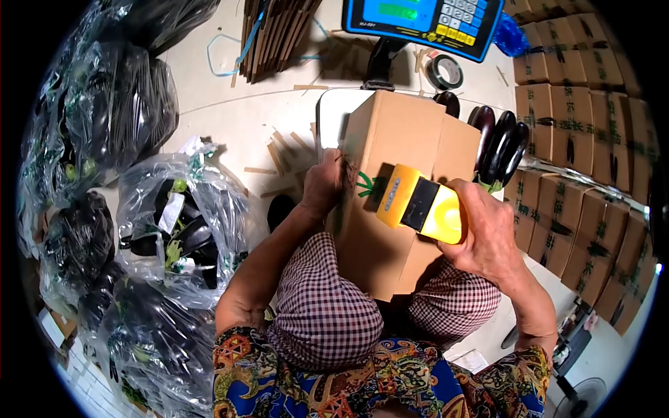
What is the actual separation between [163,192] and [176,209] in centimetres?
6.1

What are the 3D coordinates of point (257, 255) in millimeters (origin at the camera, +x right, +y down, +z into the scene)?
(-131, 69, 313)

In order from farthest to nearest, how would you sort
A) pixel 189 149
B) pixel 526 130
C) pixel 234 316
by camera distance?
pixel 526 130 > pixel 189 149 > pixel 234 316

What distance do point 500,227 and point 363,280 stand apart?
0.653ft

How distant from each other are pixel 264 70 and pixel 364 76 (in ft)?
0.861

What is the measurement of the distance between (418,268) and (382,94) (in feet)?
0.864

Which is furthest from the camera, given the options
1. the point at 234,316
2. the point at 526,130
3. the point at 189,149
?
the point at 526,130

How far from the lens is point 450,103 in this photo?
48.6 centimetres

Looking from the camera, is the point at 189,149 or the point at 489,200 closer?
the point at 489,200

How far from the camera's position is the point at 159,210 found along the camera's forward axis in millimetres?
449

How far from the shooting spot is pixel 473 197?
18.9 cm

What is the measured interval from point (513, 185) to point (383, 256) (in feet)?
2.242

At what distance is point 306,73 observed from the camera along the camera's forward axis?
0.475m

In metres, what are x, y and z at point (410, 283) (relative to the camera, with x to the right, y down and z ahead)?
(0.117, 0.122, 0.330)

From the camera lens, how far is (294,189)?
565 millimetres

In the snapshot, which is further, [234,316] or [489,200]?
[234,316]

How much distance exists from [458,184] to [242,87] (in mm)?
550

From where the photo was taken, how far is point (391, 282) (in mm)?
289

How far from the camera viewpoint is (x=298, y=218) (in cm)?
34.8

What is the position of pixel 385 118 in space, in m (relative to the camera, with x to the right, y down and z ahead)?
(0.055, -0.115, 0.244)

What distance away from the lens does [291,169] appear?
1.795 feet

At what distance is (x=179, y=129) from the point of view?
1.496 ft
